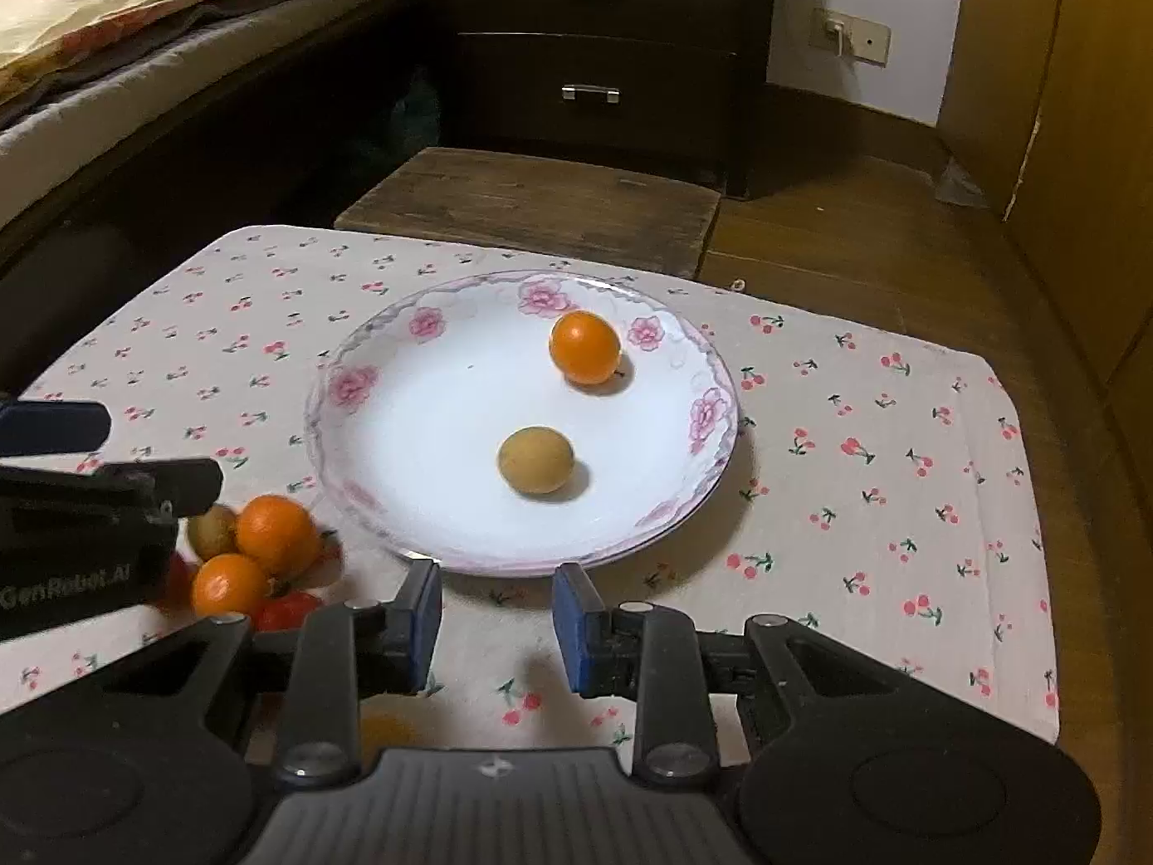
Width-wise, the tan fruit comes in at 0.030 metres.
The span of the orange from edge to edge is 0.033 metres.
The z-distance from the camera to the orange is 0.284 metres.
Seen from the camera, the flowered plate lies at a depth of 0.294 metres.
